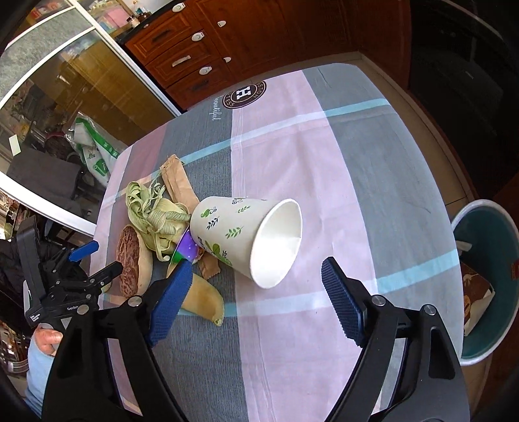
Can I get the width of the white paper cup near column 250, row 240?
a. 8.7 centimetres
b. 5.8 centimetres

b.

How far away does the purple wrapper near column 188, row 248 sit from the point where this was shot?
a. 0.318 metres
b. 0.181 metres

b.

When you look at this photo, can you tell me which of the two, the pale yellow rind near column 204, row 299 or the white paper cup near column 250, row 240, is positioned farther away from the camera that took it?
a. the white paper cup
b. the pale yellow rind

b.

